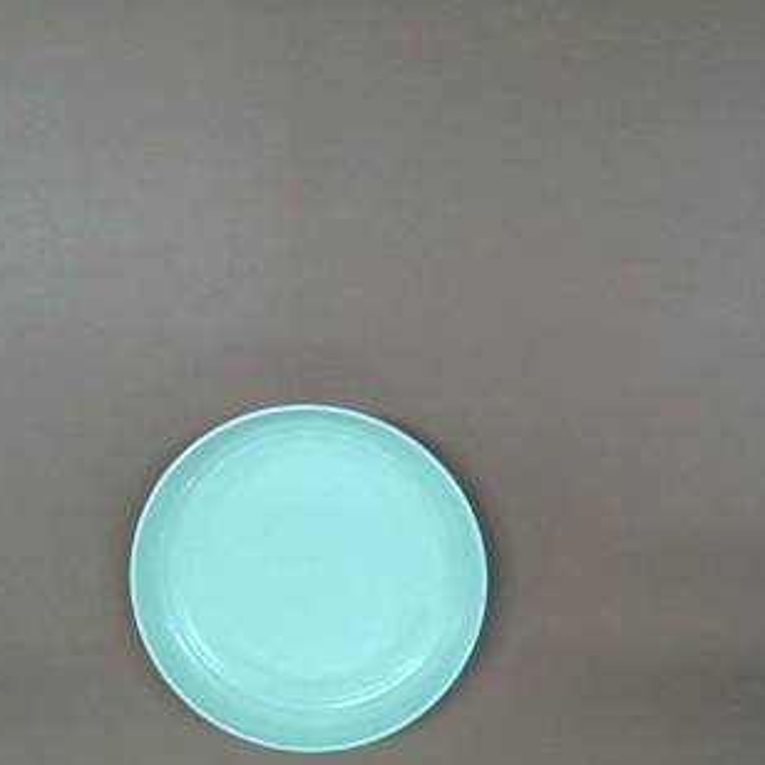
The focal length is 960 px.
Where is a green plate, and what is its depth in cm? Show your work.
Pixel: (309, 567)
Edges: (132, 578), (485, 578)
Size in pixels = 485 − 132 = 353 px
Physical size ≈ 19.7 cm
Depth = focal length × physical size / size in pixels = 960 × 19.7 / 353 = 53.6 cm
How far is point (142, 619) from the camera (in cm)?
53.7
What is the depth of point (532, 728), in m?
0.570
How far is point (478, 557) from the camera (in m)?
0.535
